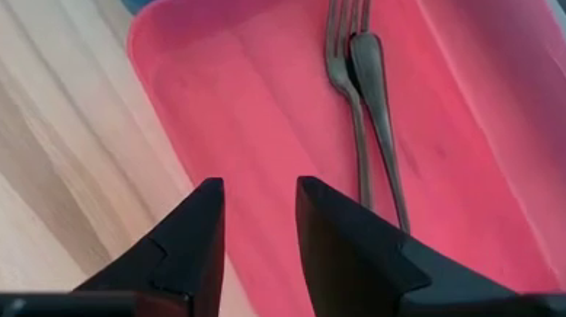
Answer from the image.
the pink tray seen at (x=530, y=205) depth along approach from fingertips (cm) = 14
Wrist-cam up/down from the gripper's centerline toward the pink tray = down
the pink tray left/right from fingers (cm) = right: 17
